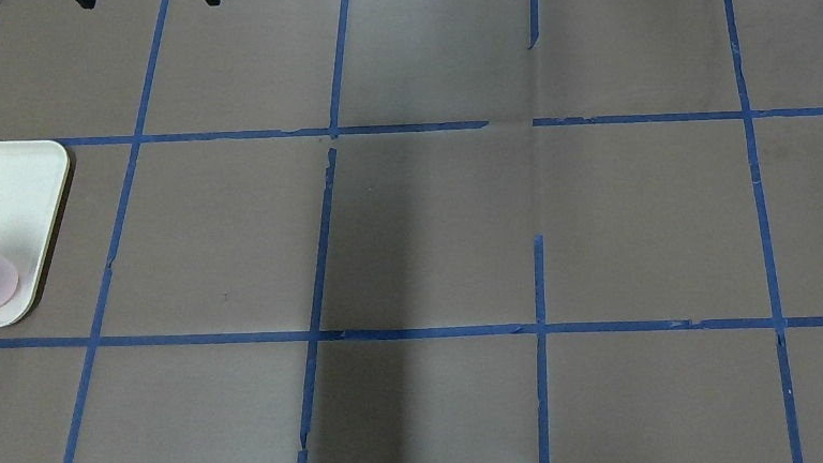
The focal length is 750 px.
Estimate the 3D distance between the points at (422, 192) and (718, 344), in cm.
36.0
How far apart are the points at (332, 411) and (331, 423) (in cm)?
1.3
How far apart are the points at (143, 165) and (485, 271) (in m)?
0.432
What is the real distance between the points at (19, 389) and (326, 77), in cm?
46.4
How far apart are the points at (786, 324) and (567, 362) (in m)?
0.230
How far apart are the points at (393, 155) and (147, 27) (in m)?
0.390
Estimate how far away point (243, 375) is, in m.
0.778
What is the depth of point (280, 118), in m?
0.906
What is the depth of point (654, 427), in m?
0.741
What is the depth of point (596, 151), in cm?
86.5
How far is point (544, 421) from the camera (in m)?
0.743
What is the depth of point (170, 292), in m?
0.826
